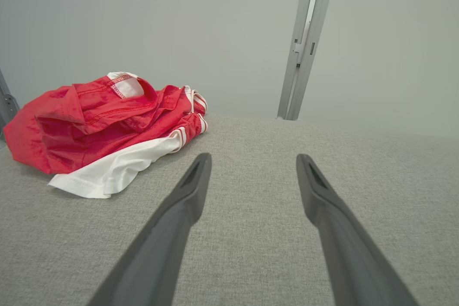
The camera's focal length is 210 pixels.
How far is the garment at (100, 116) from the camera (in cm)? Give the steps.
Actual size ≈ 13.4 cm
Edge pixels: (77, 83), (139, 172)
Apparent size = √((139 - 77)² + (172 - 83)²) = 108 px
Depth = focal length × actual size / apparent size = 210 × 13.4 / 108 = 26.1 cm
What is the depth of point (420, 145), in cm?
42.8
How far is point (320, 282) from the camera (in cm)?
18.0
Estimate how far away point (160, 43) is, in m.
0.65
